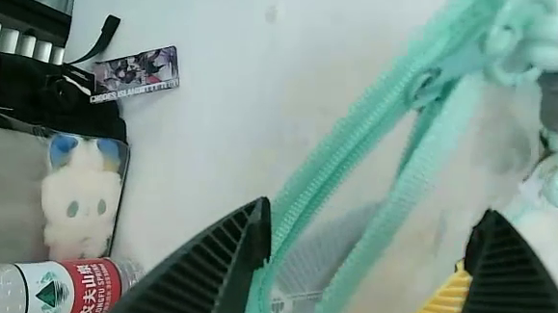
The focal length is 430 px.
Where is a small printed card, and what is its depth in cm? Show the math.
Position in the image: (146, 71)
Edge pixels: (95, 82), (177, 65)
Span in the image = sqrt((177 - 95)^2 + (82 - 65)^2) = 84 px
Actual span ≈ 9.2 cm
Distance from the camera = focal length * actual span / span in the image = 430 * 9.2 / 84 = 47.1 cm
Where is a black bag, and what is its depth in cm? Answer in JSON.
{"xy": [51, 148], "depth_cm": 41.9}
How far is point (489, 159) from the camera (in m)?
0.289
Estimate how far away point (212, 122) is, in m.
0.434
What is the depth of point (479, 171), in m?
0.291
